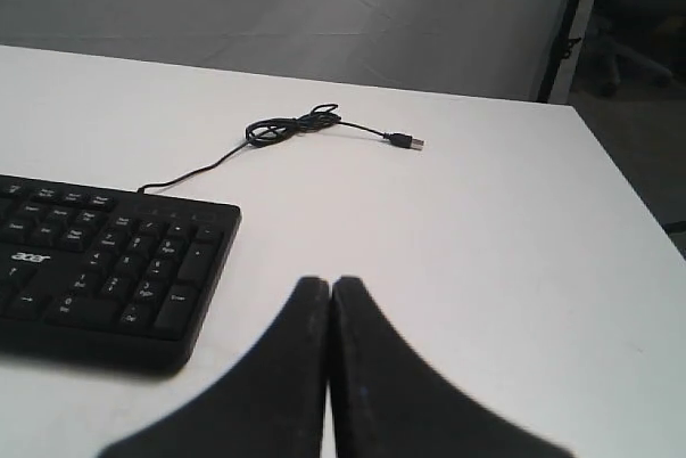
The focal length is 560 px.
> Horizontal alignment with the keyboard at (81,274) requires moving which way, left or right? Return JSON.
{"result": "left"}
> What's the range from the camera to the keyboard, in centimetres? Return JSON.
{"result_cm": 33.3}
